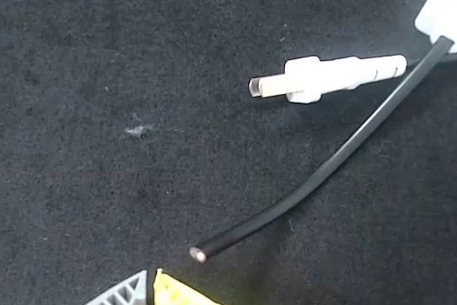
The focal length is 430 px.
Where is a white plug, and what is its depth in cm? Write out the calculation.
Location: (308, 78)
Edges: (249, 89), (406, 63)
Size in the image = √((406 - 249)² + (89 - 63)²) = 159 px
Real size ≈ 5.5 cm
Depth = focal length × real size / size in the image = 430 × 5.5 / 159 = 14.9 cm
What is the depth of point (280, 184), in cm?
15.4
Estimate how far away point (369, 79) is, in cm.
15.1
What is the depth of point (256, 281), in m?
0.147
